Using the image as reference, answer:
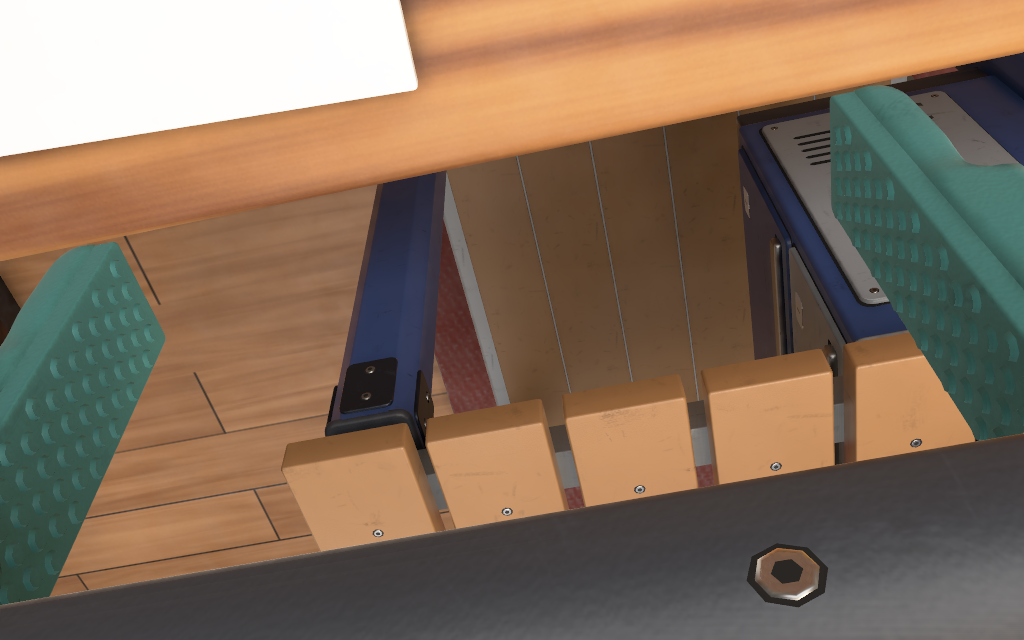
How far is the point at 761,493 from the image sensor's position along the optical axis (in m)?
0.065

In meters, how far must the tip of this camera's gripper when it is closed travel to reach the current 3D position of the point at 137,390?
0.058

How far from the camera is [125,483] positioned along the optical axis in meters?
1.627

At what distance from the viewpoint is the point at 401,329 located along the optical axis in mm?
588

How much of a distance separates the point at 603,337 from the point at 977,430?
1.176 metres

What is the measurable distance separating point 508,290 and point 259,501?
0.703m

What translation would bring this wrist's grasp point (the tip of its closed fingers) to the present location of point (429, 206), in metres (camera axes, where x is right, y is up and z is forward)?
(-0.057, 0.072, 0.580)

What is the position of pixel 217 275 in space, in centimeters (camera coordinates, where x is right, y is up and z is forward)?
(-42.9, 6.5, 139.6)

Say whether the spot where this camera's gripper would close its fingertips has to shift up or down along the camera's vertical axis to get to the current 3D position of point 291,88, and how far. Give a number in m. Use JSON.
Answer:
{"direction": "up", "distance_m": 0.090}

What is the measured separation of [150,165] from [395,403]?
0.177m

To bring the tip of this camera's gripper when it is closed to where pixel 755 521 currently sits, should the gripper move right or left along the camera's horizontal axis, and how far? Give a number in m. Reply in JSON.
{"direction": "right", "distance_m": 0.022}

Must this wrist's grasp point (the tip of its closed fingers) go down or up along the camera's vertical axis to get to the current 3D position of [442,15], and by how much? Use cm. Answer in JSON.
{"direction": "up", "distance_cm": 12.2}

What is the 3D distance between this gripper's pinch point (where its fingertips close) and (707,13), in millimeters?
323

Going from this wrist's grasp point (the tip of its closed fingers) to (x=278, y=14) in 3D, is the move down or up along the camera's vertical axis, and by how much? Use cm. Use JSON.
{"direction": "up", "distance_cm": 11.7}

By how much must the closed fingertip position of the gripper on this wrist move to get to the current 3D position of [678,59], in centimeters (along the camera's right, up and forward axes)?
(8.4, 10.6, 29.5)

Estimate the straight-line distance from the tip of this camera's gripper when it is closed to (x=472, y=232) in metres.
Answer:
1.035

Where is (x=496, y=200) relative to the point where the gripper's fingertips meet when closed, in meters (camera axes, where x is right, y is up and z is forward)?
(-0.013, 0.129, 1.005)

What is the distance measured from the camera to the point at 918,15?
438 millimetres

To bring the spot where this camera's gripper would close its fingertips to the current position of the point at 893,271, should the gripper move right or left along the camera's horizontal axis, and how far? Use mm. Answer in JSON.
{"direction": "right", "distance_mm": 55}

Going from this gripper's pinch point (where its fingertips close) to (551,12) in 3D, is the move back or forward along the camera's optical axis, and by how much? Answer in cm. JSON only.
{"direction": "forward", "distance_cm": 28.1}
